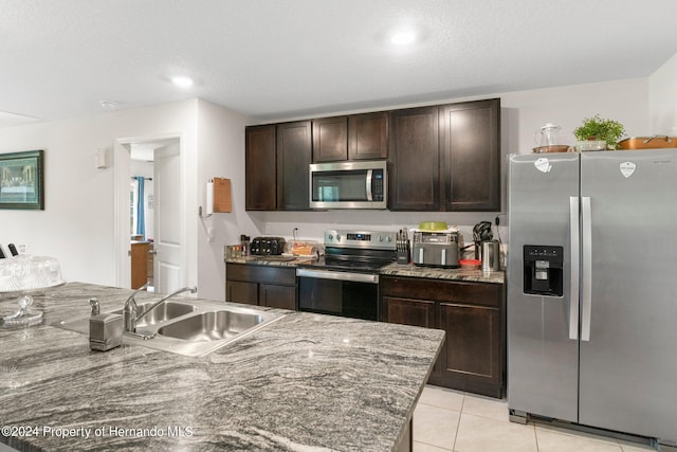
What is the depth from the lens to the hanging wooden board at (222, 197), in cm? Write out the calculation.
Opposite edges: (221, 177), (223, 213)
Physical size across the view: about 34.3 cm
Size in the image = sqrt((223 - 221)^2 + (213 - 177)^2) = 36 px
Focal length: about 350 px
Distance = focal length * physical size / size in the image = 350 * 34.3 / 36 = 333.5 cm
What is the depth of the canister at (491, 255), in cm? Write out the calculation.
Opposite edges: (491, 240), (491, 271)
Physical size across the view: about 24.4 cm
Size in the image = 271 - 240 = 31 px
Distance = focal length * physical size / size in the image = 350 * 24.4 / 31 = 275.5 cm
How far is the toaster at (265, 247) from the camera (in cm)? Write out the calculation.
Opposite edges: (250, 245), (285, 246)
Physical size across the view: about 37.4 cm
Size in the image = sqrt((285 - 250)^2 + (246 - 245)^2) = 35 px
Distance = focal length * physical size / size in the image = 350 * 37.4 / 35 = 374.0 cm
